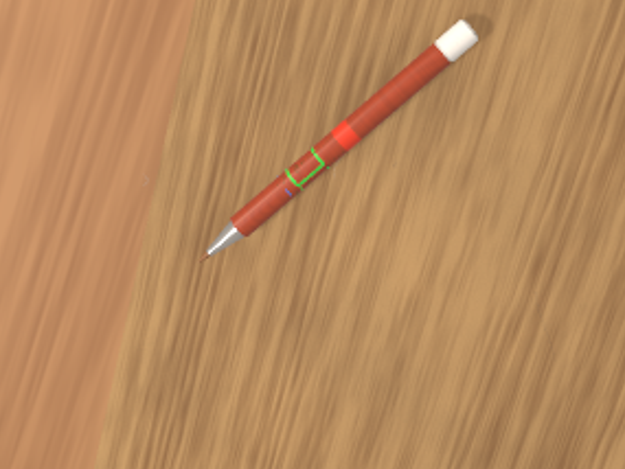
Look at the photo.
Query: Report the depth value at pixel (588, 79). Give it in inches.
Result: 12 inches.
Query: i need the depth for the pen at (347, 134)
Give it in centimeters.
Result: 31 centimeters.
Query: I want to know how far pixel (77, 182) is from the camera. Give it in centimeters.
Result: 34 centimeters.
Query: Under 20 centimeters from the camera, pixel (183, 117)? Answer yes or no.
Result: No.
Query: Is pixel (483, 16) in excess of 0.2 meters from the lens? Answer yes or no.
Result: Yes.
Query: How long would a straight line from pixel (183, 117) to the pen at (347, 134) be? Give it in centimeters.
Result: 7 centimeters.
